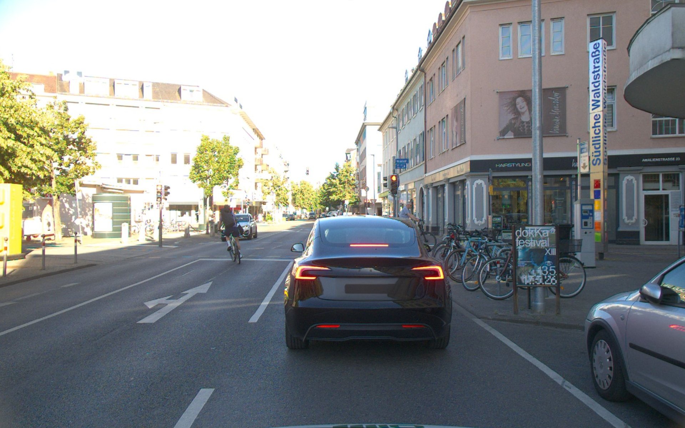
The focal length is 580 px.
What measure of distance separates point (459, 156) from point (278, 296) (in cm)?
2121

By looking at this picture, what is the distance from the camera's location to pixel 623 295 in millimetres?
4876

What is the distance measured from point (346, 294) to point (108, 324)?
4101 mm

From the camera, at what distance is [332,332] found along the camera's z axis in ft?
18.5

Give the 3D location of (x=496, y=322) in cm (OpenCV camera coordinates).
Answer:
(204, 147, 793)

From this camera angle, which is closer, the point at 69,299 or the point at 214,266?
the point at 69,299

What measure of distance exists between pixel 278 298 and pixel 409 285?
486 centimetres

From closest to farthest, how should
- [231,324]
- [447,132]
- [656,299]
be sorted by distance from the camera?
[656,299], [231,324], [447,132]

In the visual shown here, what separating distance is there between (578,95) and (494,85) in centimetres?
375

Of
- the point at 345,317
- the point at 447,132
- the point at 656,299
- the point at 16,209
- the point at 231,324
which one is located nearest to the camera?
the point at 656,299

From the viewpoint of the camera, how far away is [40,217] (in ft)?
125

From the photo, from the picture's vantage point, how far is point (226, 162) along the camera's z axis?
44.2m

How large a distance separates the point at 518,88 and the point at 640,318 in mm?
23887

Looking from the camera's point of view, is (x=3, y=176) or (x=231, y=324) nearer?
(x=231, y=324)

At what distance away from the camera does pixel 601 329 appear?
5.05 m

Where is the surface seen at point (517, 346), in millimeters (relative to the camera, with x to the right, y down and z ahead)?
(1923, 1472, 6549)

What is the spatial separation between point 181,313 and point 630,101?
392 inches

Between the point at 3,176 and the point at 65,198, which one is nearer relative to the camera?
the point at 3,176

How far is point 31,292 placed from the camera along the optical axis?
12.3m

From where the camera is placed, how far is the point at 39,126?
21308mm

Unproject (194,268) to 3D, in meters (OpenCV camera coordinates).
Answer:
(-4.35, 1.56, 16.35)

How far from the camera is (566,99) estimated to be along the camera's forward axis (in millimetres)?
26068

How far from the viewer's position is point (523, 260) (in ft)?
28.0
